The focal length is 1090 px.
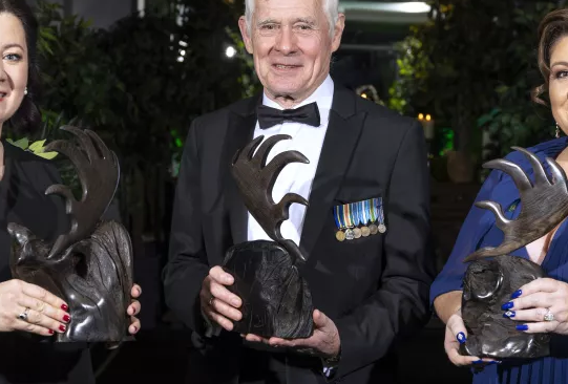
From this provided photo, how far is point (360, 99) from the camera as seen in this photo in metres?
2.08

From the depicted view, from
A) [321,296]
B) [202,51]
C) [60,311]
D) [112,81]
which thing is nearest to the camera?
[60,311]

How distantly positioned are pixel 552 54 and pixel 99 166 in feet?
2.55

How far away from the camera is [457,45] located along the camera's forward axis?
8.31 metres

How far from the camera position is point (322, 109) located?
6.67 feet

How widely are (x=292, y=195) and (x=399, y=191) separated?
0.33m

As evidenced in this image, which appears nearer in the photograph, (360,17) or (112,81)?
(112,81)

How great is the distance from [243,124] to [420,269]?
0.44 metres

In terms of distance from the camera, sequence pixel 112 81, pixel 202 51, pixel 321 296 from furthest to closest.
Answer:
pixel 202 51, pixel 112 81, pixel 321 296

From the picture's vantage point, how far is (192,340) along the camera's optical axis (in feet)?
6.59

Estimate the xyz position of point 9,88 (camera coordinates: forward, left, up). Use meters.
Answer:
(1.79, 0.45, 0.17)

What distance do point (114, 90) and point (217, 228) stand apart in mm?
5111

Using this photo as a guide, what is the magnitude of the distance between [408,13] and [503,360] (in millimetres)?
9540

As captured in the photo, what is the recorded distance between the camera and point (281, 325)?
1.74 meters

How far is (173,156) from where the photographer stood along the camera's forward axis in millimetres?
8348

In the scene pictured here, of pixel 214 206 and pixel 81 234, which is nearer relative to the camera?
pixel 81 234

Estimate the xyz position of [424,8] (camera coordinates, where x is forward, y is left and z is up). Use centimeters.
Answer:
(1097, -142, 184)

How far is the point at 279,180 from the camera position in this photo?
79.2 inches

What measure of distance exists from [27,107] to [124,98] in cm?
528

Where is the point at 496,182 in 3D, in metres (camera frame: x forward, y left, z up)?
(1.97, -0.39, 0.02)

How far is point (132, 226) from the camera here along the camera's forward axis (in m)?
7.95

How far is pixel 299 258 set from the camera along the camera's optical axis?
175 cm

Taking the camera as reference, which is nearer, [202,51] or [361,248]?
[361,248]
